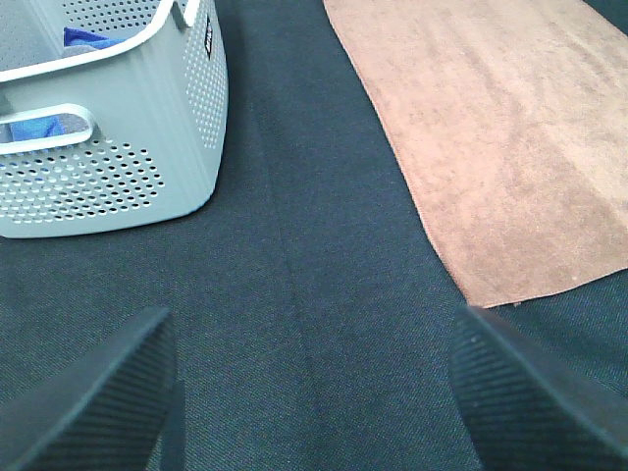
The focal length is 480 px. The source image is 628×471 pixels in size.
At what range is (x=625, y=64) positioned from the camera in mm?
558

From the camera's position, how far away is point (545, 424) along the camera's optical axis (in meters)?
0.078

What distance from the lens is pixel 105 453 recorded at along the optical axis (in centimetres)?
8.2

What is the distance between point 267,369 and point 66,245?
9.50 inches

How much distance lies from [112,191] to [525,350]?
1.292 ft

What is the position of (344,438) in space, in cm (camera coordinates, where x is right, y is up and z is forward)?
(2.2, -15.3, 33.3)

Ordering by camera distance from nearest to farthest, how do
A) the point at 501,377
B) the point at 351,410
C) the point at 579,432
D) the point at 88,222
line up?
the point at 579,432 < the point at 501,377 < the point at 351,410 < the point at 88,222

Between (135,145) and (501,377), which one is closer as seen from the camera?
(501,377)

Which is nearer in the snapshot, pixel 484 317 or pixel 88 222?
pixel 484 317

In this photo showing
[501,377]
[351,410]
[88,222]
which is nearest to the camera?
[501,377]

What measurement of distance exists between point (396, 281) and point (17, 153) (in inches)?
12.38

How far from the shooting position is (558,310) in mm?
377

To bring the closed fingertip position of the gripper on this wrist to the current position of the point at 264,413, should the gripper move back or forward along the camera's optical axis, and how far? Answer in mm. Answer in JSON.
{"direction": "forward", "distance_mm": 228}

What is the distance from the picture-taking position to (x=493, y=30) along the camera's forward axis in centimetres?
62.4

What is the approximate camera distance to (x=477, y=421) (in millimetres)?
105

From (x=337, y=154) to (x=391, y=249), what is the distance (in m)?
0.133

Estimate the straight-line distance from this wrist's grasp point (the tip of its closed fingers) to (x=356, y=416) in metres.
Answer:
0.248

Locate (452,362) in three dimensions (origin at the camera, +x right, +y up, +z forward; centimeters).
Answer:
(3.4, -3.6, 11.8)

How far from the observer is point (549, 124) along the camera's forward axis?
0.508 metres

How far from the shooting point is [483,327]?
10.4 cm

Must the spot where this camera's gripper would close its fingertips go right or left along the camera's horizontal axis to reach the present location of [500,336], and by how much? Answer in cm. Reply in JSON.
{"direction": "right", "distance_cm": 3.9}

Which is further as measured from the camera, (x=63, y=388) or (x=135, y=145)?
(x=135, y=145)

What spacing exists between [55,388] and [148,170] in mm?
349

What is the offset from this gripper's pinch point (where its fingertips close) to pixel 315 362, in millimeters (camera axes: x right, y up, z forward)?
(3, -81, 248)

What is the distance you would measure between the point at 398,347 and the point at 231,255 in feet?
0.556

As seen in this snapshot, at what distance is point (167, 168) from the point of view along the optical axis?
41.6 centimetres

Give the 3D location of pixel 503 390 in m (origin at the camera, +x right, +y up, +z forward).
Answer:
(0.036, -0.033, 0.092)
